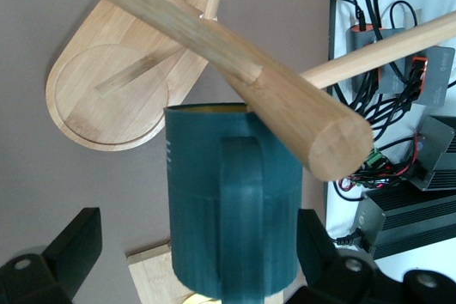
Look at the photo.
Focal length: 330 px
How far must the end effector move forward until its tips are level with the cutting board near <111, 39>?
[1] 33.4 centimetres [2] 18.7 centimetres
[2]

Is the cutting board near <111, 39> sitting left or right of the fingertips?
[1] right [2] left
[2]

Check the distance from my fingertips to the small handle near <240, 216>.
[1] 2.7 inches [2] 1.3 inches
[2]

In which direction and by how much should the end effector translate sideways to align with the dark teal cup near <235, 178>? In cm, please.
1.7 centimetres to the right

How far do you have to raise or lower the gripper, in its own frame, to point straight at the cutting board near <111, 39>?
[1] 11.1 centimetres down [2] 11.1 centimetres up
[2]

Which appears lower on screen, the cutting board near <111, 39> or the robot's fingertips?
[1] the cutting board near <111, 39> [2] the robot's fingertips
[2]

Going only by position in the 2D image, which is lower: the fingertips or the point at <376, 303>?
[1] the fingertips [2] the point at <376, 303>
[2]

